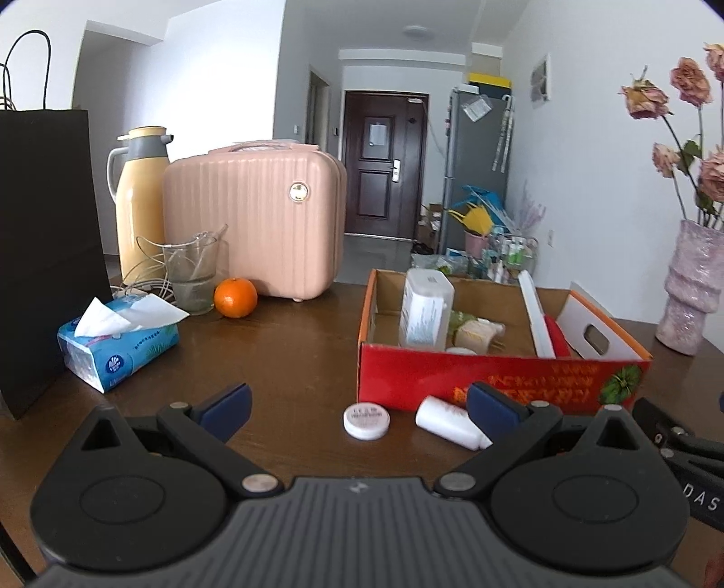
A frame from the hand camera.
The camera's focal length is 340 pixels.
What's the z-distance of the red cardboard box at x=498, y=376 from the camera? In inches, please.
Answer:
11.2 in
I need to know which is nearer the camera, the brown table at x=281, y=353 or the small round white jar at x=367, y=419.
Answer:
The small round white jar
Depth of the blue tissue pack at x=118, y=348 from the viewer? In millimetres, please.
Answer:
292 mm
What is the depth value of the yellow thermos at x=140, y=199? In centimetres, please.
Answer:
51.0 cm
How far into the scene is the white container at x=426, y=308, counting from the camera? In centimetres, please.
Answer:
32.2 cm
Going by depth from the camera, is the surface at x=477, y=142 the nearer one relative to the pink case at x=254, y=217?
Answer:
No
